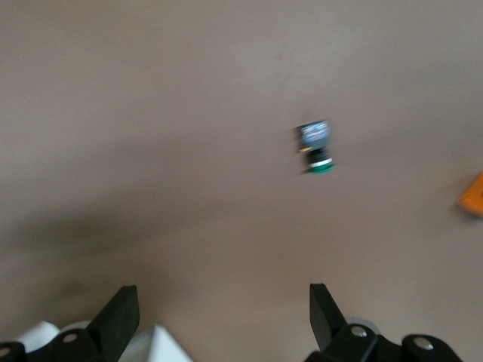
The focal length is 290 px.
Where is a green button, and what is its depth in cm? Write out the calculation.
Location: (316, 148)
Edges: (311, 122), (319, 172)
Apparent span = sqrt((319 - 311)**2 + (172 - 122)**2) = 51 px
True span ~ 7.9 cm
Depth = focal length * true span / apparent span = 290 * 7.9 / 51 = 44.9 cm
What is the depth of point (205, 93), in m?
0.433
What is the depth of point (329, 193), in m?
0.497
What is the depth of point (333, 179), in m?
0.492
